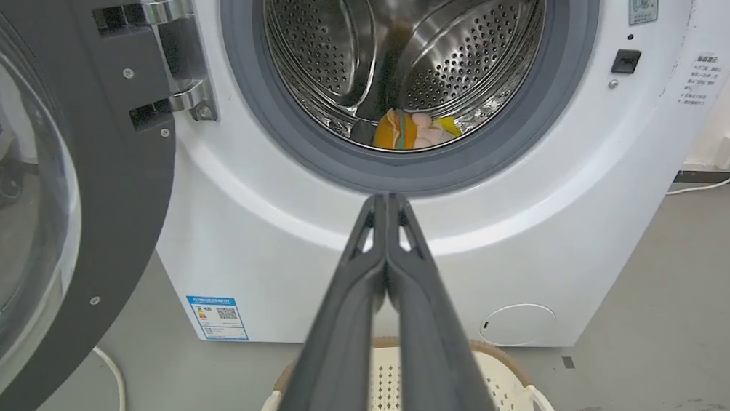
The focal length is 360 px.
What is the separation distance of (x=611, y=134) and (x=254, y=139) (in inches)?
15.03

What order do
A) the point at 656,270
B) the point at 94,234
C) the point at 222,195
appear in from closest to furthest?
the point at 94,234
the point at 222,195
the point at 656,270

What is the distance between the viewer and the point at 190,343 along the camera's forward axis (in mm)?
627

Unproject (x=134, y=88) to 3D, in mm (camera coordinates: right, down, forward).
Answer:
(-182, -93, 286)

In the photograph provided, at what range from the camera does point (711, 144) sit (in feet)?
2.89

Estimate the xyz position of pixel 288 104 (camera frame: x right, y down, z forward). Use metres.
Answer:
(-0.086, -0.113, 0.397)

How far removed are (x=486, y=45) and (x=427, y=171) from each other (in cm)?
40.0

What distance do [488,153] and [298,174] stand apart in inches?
8.48

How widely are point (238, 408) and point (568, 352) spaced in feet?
1.76

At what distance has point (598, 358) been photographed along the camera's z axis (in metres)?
0.58

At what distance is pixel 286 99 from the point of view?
0.40m

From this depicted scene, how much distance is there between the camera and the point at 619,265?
441mm

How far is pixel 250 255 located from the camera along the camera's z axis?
1.537 feet

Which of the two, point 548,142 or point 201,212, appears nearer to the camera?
point 548,142

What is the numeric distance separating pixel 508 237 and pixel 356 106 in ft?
1.44

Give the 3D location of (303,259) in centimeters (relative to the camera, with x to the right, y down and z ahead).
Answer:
(-7.9, 6.9, 46.6)

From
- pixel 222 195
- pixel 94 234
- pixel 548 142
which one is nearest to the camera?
pixel 94 234

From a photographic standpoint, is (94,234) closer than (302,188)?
Yes

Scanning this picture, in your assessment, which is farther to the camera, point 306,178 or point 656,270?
point 656,270

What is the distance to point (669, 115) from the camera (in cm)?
31.2

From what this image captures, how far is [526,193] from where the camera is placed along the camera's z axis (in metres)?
0.40

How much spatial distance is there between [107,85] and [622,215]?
1.694 feet

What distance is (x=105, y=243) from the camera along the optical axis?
309 mm
